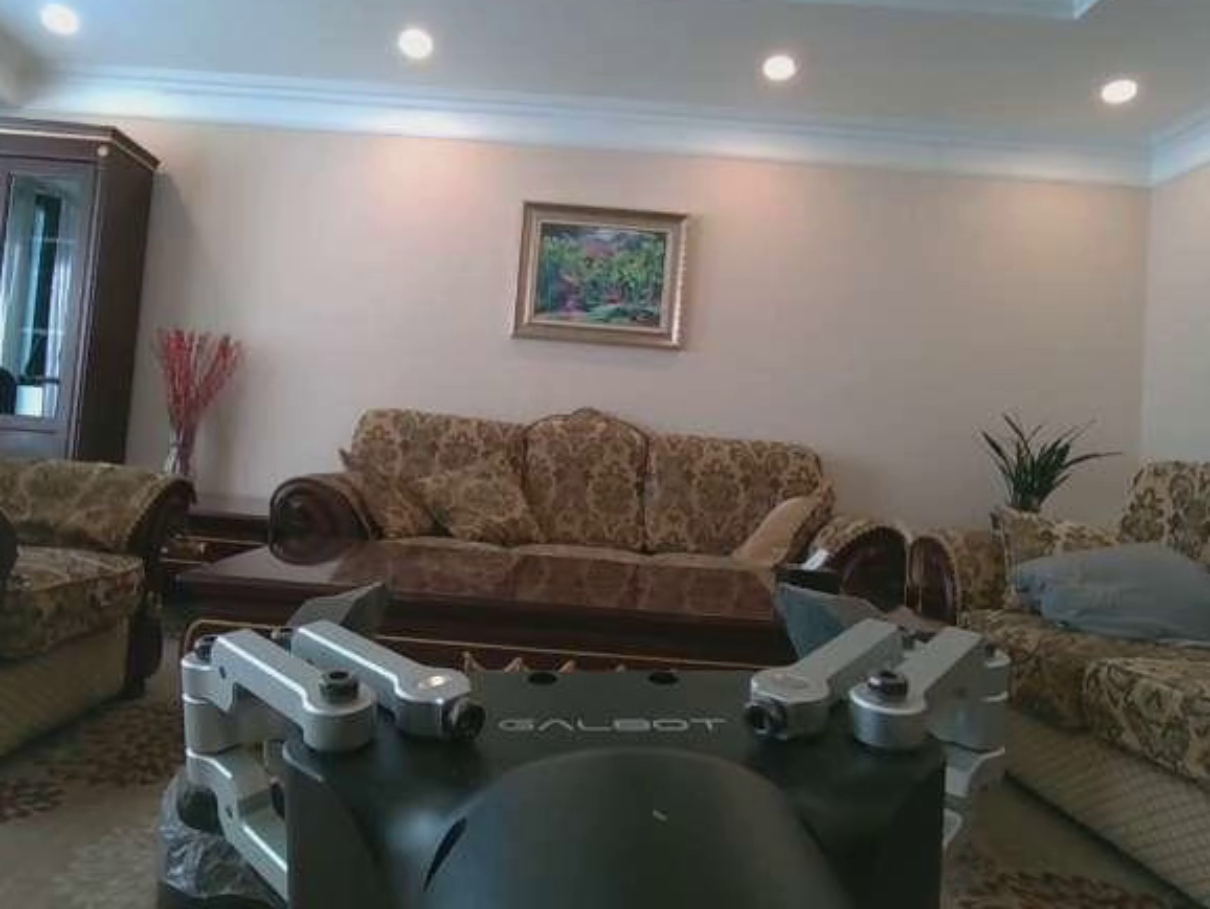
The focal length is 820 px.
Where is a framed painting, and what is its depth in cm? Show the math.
Pixel: (599, 275)
Endpoints: (519, 270), (682, 281)
Span in the image = sqrt((682 - 519)^2 + (281 - 270)^2) = 163 px
Real span ≈ 77.7 cm
Distance = focal length * real span / span in the image = 820 * 77.7 / 163 = 390.9 cm
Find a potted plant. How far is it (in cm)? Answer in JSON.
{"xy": [1033, 472], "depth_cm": 353.8}
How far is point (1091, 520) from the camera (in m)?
3.772
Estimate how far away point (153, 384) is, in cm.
394.1
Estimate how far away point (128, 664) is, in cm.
237.2
